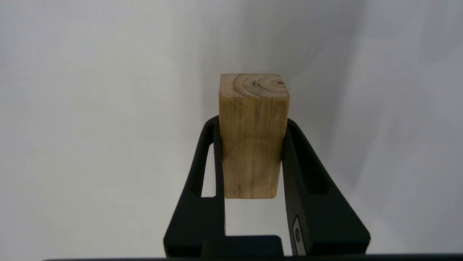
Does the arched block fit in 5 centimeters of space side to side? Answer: yes
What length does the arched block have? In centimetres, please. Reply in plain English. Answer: It's 6.2 centimeters long.
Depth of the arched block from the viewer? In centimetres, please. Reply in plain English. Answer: About 10.1 centimeters.
